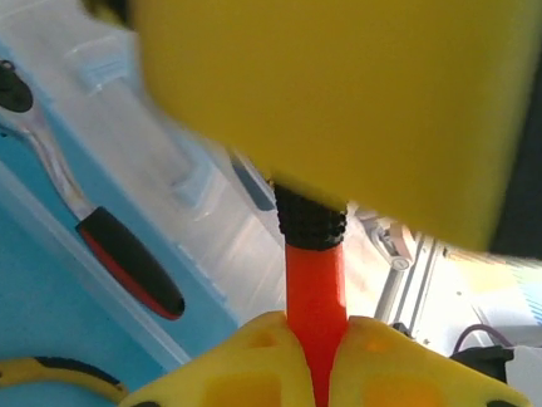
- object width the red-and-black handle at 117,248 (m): 0.021
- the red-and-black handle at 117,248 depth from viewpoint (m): 0.231
